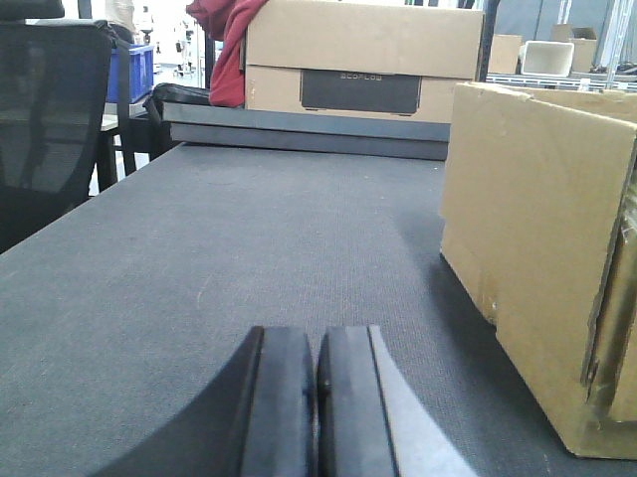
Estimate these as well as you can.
How far apart, point to point, are the conveyor at x=250, y=278 and the carton at x=537, y=257? Answer in a sentence. Answer: Between the conveyor at x=250, y=278 and the carton at x=537, y=257, the distance is 26.3 centimetres.
So how far away from us is the carton at x=537, y=257 in this picture? Answer in a sentence. Answer: In this image, the depth of the carton at x=537, y=257 is roughly 32.8 centimetres.
Please determine how far apart the surface at x=96, y=384 and the surface at x=483, y=214 are. Answer in a sentence. Answer: Between the surface at x=96, y=384 and the surface at x=483, y=214, the distance is 33.2 centimetres.
Which is more close to camera, the surface at x=494, y=102 or the surface at x=96, y=384? Answer in a sentence. Answer: When the surface at x=494, y=102 and the surface at x=96, y=384 are compared by distance to the camera, the closer is the surface at x=96, y=384.
Compute the depth of the conveyor at x=250, y=278 in camera coordinates. Tell me briefly. Answer: The scene depth at the conveyor at x=250, y=278 is 48.4 centimetres.
Checking: how far is the surface at x=356, y=239 from my camera right now? Answer in a sentence. Answer: From where the picture was taken, the surface at x=356, y=239 is about 59.1 centimetres away.
